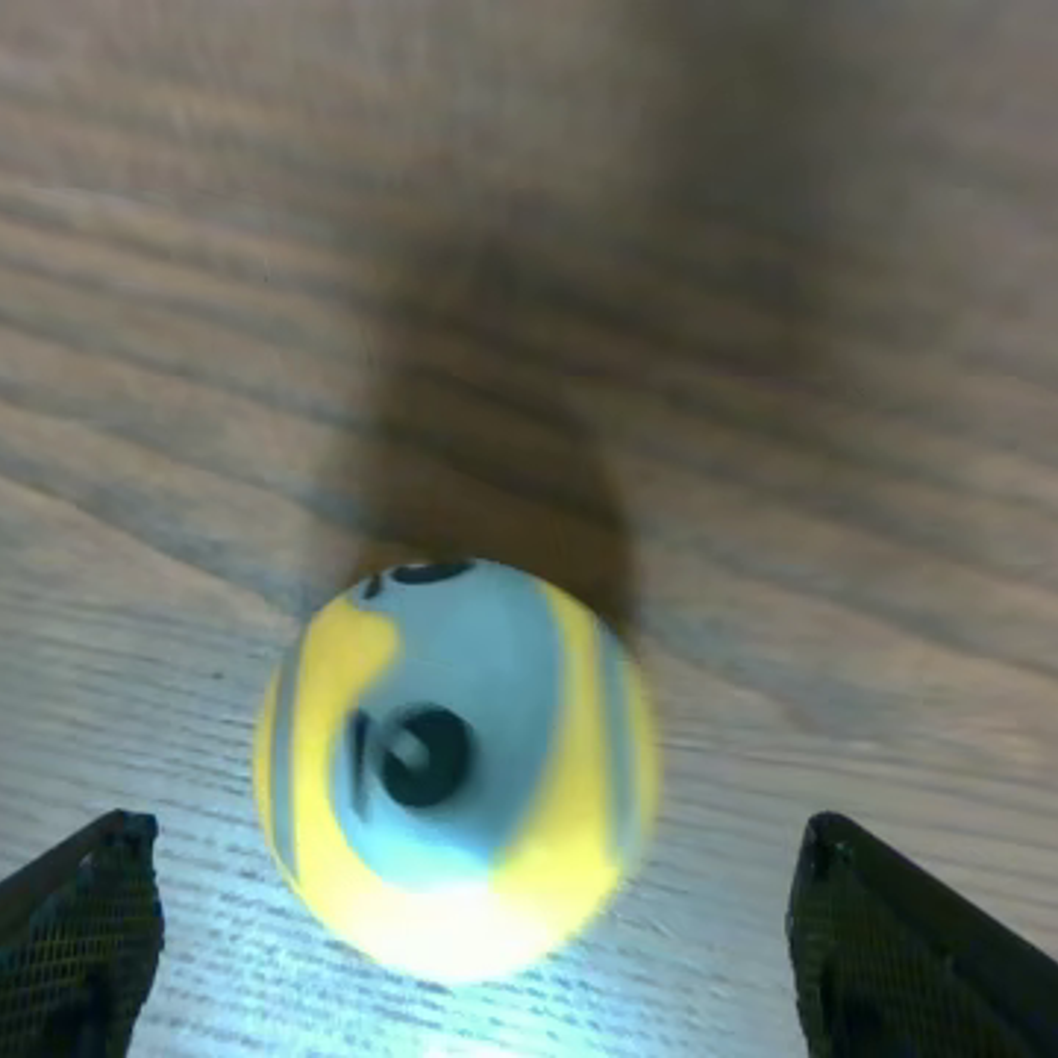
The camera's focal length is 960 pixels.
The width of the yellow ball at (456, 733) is two inches.
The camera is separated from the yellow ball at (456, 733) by five inches.
